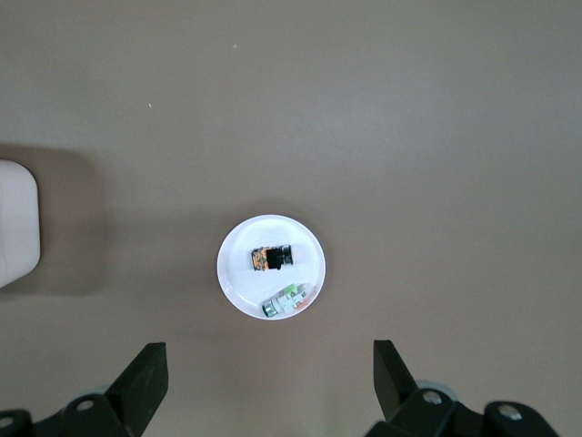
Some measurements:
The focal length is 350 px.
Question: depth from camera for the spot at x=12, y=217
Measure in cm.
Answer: Its depth is about 52 centimetres.

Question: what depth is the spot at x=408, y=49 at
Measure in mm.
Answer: Approximately 560 millimetres.

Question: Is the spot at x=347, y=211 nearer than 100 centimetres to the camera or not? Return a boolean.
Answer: true

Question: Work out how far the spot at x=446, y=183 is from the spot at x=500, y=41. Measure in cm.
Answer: They're about 24 centimetres apart.

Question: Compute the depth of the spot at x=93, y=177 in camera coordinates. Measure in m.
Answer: 0.59 metres from the camera.

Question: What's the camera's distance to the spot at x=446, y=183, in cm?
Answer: The camera is 59 centimetres from the spot at x=446, y=183.

